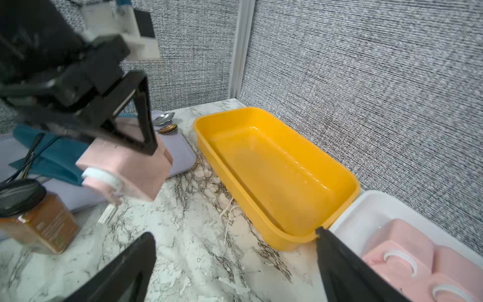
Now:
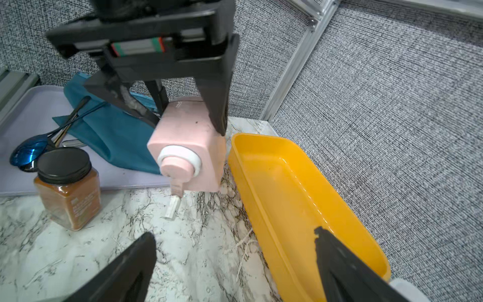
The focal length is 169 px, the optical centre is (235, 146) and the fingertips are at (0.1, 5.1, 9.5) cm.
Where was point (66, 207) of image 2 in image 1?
[36, 234]
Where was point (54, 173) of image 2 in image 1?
[6, 205]
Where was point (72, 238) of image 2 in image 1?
[57, 260]
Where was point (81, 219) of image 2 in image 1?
[59, 241]
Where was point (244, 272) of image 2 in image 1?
[231, 234]
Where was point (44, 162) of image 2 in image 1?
out of view
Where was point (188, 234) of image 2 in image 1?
[171, 221]
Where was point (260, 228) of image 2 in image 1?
[239, 197]
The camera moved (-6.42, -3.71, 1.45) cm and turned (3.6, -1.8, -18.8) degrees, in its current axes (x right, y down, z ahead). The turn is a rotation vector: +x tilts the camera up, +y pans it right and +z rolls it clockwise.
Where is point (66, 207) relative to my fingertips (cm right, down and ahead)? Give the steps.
Match in image 1: (36, 234)
Lens distortion: small, but non-square pixels can throw off triangulation
Depth ≈ 19.9 cm
Right of the camera ≈ -20.0 cm
Down from the camera ≈ 6.7 cm
Offset = (right, down, depth) − fingertips = (-20.0, 6.7, 19.9) − (0.1, 5.1, 9.5) = (-20.1, 1.6, 10.4) cm
Between the fingers? no
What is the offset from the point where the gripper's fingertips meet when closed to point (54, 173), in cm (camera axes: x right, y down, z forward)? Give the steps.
Match in image 1: (6, 205)
Lens distortion: small
Without the rotation = (6, 205) rotated by (-3.6, 1.8, 18.8) degrees = (10, 140)
Parallax in x = 10 − 54 = -44 px
Pixels from centre = 10 − 235 = -225 px
Depth = (focal length × move right − pixels from centre × move ahead) ÷ parallax = (169 × (-6.42) − (-225) × 1.45) ÷ (-44) = (-1084.98 − (-326.25)) ÷ (-44) = -758.73 ÷ (-44) = 17.2 cm
Right of the camera ≈ -18.5 cm
Down from the camera ≈ 2.5 cm
Offset = (right, down, depth) − fingertips = (-18.5, 2.5, 17.2) − (0.1, 5.1, 9.5) = (-18.6, -2.6, 7.7) cm
Between the fingers? no
